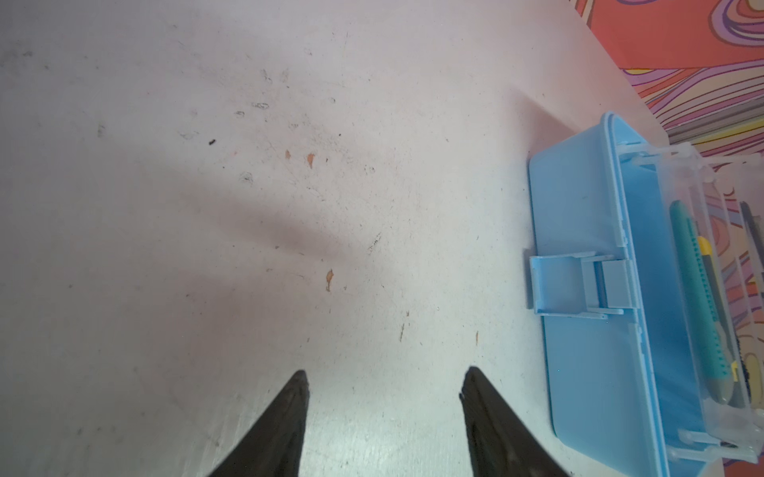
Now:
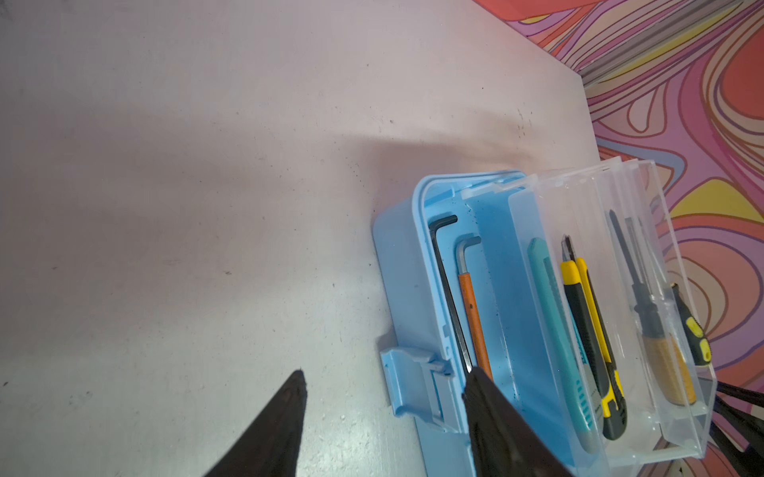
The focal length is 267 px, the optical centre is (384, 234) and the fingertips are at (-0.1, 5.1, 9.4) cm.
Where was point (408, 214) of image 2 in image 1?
[594, 135]
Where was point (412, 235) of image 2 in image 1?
[597, 151]
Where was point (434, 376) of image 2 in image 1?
[602, 264]
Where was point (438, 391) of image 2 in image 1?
[604, 277]
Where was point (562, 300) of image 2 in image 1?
[699, 257]
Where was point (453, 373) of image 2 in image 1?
[627, 258]
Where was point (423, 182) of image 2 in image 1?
[609, 113]
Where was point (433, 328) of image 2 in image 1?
[599, 230]
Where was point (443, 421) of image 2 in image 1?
[603, 306]
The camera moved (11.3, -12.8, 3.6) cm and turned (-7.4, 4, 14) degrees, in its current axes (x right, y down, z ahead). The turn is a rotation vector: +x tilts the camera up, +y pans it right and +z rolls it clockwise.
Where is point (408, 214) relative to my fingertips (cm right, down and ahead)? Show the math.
Match in image 1: (594, 135)
Lens distortion: small
With the camera's turn undone = (594, 135) rotated by (7.4, -4, -14) degrees = (544, 52)
Shift in y = 52 - 214 = -162 px
Pixels from centre = 52 - 234 = -182 px
Depth = (focal length × move down - pixels from centre × move ahead) / shift = (267 × (-12.8) - (-182) × 3.6) / (-162) = (-3417.6 - (-655.2)) / (-162) = -2762.4 / (-162) = 17.1 cm
Right of the camera ≈ 1.5 cm
Down from the camera ≈ -1.1 cm
From the fingertips = (right, down, depth) - fingertips = (1.5, -1.1, 17.1) - (-0.1, 5.1, 9.4) = (1.6, -6.2, 7.7) cm
Between the fingers? no
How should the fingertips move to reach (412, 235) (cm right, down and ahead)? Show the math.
Match in image 1: (597, 151)
Lens distortion: small
With the camera's turn undone = (597, 151) rotated by (7.4, -4, -14) degrees = (550, 68)
Shift in y = 68 - 235 = -167 px
Pixels from centre = 68 - 234 = -166 px
Depth = (focal length × move down - pixels from centre × move ahead) / shift = (267 × (-12.8) - (-166) × 3.6) / (-167) = (-3417.6 - (-597.6)) / (-167) = -2820 / (-167) = 16.9 cm
Right of the camera = (x - centre x) × depth / focal length = (412 - 384) × 16.9 / 267 = 1.8 cm
Down from the camera = (y - centre y) × depth / focal length = (235 - 234) × 16.9 / 267 = 0.1 cm
From the fingertips = (right, down, depth) - fingertips = (1.8, 0.1, 16.9) - (-0.1, 5.1, 9.4) = (1.9, -5.0, 7.5) cm
Between the fingers? no
